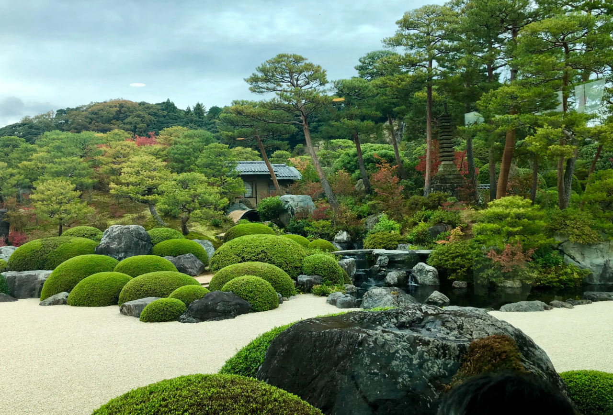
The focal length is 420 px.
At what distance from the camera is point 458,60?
16.4m

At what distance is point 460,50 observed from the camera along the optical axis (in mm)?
17766

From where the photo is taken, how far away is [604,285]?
1106cm

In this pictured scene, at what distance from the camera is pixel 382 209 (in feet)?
62.3

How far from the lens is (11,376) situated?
446 cm

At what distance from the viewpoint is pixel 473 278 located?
11.9 metres

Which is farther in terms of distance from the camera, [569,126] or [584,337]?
[569,126]

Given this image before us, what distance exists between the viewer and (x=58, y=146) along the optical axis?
23.5m

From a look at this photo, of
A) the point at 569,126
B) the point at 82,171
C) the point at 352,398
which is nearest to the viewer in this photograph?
the point at 352,398

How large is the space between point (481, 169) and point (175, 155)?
17.0 metres

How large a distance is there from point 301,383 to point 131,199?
20122 mm

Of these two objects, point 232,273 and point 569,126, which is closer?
point 232,273

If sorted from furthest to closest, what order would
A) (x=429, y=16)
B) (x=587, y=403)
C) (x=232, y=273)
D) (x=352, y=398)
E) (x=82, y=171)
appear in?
(x=82, y=171)
(x=429, y=16)
(x=232, y=273)
(x=587, y=403)
(x=352, y=398)

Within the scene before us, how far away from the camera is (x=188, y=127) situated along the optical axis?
129 ft

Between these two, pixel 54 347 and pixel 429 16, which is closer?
pixel 54 347

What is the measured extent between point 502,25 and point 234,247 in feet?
41.2

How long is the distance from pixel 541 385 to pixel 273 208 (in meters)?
19.0

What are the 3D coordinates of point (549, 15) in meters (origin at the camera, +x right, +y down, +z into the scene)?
(8.08, -6.41, 13.94)

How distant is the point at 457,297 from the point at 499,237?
2.28 metres

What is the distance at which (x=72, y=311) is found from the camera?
7820 mm

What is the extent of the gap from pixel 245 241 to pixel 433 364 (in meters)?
8.26

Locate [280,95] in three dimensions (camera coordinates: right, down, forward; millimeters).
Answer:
(-1185, -5195, 19344)

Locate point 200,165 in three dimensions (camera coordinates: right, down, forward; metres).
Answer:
(-5.55, -2.23, 21.98)
